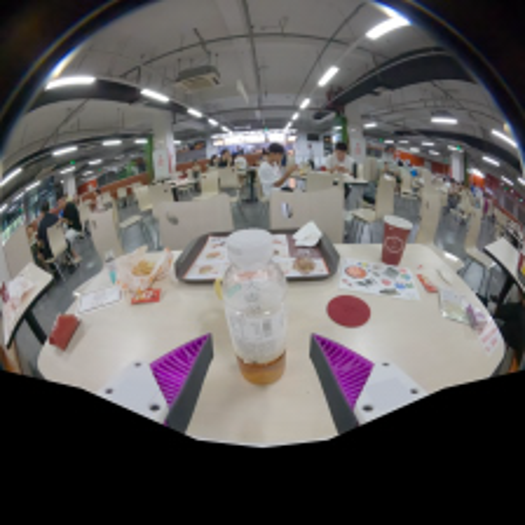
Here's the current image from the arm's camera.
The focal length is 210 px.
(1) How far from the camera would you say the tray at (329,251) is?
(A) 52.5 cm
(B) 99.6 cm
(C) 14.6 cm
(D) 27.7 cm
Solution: A
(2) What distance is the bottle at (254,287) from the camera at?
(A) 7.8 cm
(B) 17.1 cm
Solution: B
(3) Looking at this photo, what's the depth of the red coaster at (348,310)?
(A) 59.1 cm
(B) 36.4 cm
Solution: B
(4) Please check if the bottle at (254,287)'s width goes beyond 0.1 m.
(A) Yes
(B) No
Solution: B
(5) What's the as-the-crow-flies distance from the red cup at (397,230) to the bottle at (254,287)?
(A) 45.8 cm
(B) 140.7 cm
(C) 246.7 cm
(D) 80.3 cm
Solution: A
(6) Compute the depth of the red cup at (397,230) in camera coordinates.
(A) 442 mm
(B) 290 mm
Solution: A
